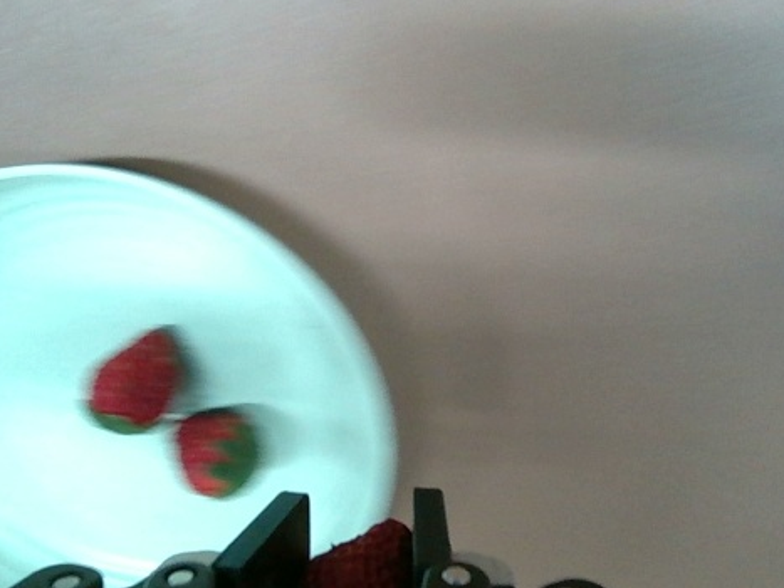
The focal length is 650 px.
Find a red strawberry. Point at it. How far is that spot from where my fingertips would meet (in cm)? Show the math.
Where the fingertips would meet: pixel (353, 549), depth ~ 16.4 cm
Red strawberry: pixel (138, 383), depth ~ 21.4 cm
Ahead = object depth - fingertip depth = 21.4 - 16.4 = 5.0 cm
Right of the fingertips ~ -7.4 cm
Down from the fingertips ~ -3.6 cm
Distance = sqrt(ahead**2 + right**2 + down**2) = sqrt(5.0**2 + (-7.4)**2 + (-3.6)**2) = 9.6 cm
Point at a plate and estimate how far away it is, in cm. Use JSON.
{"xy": [7, 279], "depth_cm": 22.4}
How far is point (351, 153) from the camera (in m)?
0.209
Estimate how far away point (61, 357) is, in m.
0.236
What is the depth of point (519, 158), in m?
0.208
